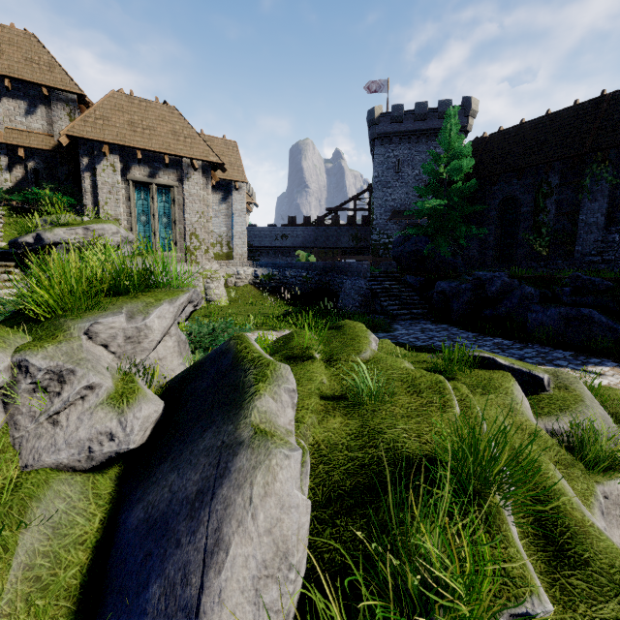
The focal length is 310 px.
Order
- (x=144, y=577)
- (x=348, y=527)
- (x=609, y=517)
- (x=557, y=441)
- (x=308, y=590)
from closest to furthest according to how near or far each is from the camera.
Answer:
(x=144, y=577) < (x=308, y=590) < (x=348, y=527) < (x=609, y=517) < (x=557, y=441)

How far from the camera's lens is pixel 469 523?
2.27 metres

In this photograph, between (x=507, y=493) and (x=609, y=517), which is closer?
(x=507, y=493)

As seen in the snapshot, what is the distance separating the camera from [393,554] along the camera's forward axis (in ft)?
7.70

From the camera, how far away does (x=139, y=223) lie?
15984 millimetres

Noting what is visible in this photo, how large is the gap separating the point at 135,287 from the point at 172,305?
0.93m

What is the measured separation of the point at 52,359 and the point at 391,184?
3931 cm

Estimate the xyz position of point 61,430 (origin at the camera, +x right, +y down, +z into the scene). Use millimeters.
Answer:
(-2290, 1112, 2857)

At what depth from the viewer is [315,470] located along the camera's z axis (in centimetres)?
331

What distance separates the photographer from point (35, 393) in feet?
9.57

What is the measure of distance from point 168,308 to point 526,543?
476 centimetres

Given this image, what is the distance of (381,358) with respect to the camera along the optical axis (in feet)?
17.0

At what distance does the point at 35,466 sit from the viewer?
273cm

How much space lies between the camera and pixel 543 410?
507 cm

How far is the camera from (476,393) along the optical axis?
5.08m

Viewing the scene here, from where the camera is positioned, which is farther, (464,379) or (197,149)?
(197,149)

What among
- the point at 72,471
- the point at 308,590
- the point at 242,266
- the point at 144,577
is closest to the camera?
the point at 144,577

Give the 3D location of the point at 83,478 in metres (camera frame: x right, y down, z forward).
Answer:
(-2.14, 1.59, 2.93)

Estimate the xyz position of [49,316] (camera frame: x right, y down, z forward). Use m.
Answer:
(-3.01, 0.07, 3.58)

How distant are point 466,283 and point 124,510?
13.9 m

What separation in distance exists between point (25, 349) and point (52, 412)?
67 cm

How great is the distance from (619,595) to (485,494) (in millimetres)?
1079

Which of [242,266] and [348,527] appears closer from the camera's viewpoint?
[348,527]
